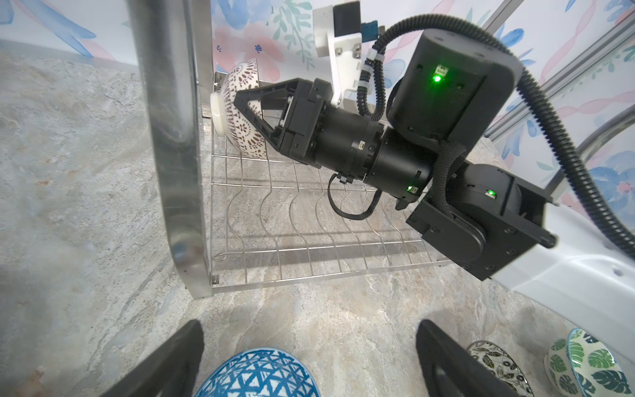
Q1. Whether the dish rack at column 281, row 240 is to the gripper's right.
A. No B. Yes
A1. A. No

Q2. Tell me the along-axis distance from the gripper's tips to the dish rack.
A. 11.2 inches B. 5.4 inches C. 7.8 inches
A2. C. 7.8 inches

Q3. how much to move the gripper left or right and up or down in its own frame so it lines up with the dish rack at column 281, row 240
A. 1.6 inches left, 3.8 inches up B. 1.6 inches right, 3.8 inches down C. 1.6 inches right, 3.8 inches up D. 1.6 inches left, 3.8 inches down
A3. D. 1.6 inches left, 3.8 inches down

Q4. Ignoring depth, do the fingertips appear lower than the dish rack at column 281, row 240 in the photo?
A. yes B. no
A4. A. yes

